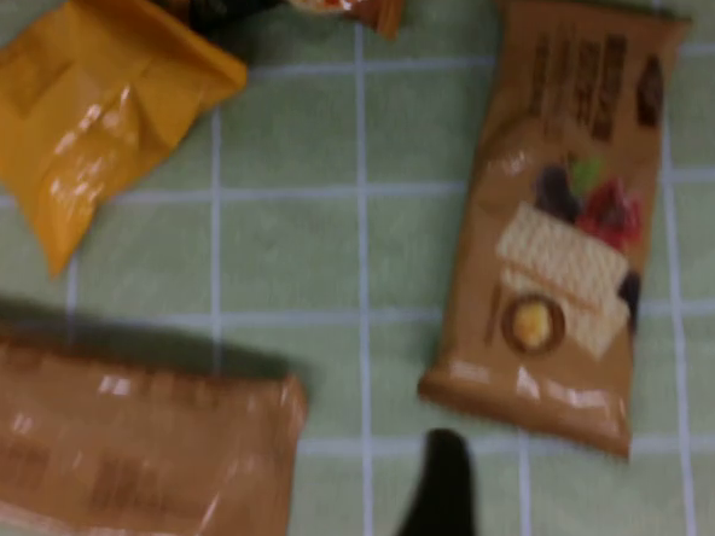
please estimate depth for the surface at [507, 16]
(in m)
Depth: 0.242 meters.
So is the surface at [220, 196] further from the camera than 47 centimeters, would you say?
no
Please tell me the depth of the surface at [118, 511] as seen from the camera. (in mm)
It's about 226 millimeters away.
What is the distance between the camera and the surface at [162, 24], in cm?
Looks like 23.5 centimeters.
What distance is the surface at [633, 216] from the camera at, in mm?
About 225 millimeters.
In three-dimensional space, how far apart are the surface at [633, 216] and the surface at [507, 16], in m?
Roughly 0.077 meters in a straight line.
